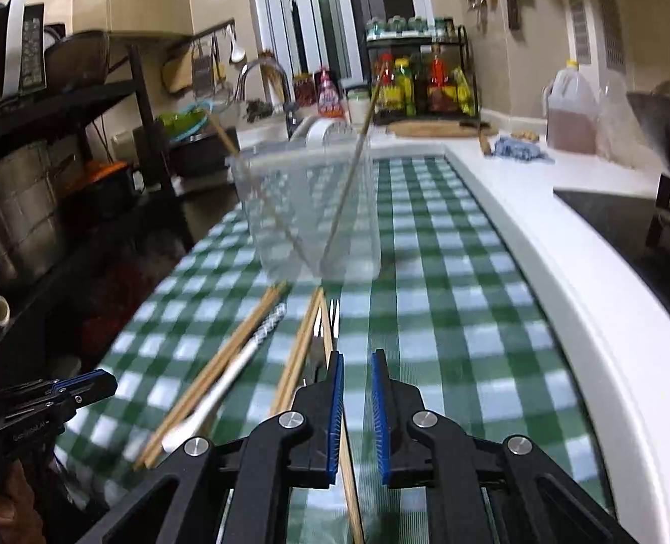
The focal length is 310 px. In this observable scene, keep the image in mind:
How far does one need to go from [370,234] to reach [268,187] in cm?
11.8

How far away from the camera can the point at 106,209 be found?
67.7 centimetres

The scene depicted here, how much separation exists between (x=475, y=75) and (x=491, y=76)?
0.576 feet

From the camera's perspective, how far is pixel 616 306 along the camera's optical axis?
0.160 m

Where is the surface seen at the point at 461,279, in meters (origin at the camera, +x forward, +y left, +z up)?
(0.311, -0.135, -0.007)

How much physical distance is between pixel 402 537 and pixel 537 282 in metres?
0.238

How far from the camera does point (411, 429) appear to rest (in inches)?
2.90

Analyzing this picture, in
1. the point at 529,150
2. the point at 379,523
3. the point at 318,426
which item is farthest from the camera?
the point at 529,150

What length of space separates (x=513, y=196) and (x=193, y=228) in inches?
36.92

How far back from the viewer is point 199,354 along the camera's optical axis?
283 millimetres

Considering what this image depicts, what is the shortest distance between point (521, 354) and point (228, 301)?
0.313 metres

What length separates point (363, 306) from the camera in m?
0.304

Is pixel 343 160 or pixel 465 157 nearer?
pixel 343 160

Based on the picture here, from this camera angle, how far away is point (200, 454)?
0.062 meters

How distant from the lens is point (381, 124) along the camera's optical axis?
1.072 meters

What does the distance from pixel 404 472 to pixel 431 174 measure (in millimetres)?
663

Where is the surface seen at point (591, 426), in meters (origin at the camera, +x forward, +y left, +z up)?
(0.140, -0.180, -0.108)

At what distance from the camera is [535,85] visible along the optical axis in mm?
623

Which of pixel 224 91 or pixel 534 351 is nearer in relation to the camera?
pixel 534 351

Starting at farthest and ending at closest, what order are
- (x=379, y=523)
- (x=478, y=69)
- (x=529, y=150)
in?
(x=478, y=69) → (x=529, y=150) → (x=379, y=523)

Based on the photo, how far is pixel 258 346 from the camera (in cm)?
27.7

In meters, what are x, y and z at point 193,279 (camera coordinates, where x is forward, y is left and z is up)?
(0.418, 0.207, -0.008)
